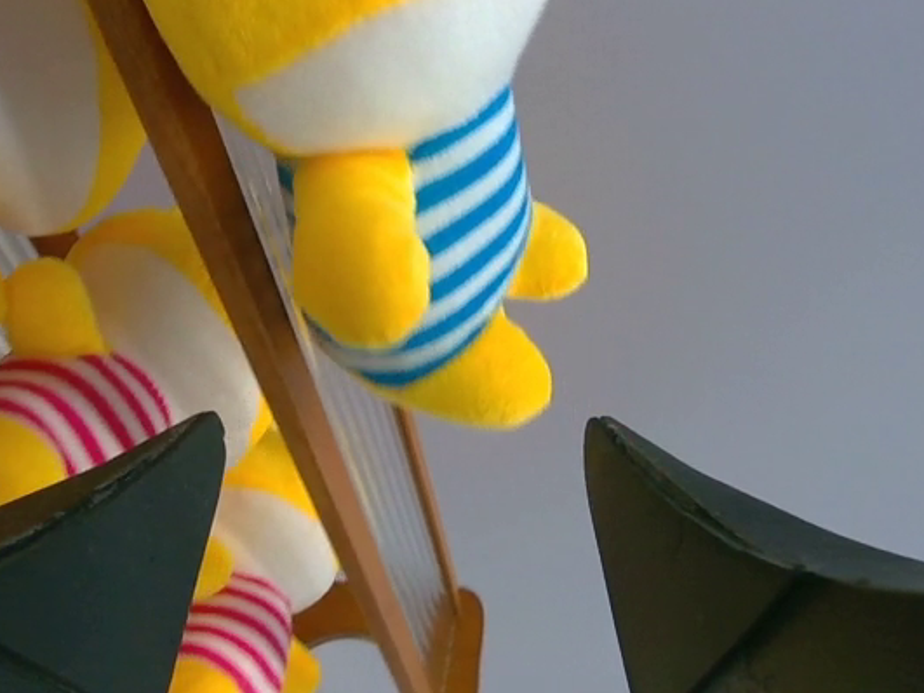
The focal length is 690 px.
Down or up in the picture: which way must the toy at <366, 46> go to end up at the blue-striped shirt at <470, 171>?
down
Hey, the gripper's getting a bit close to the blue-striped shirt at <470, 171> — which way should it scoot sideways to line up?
right
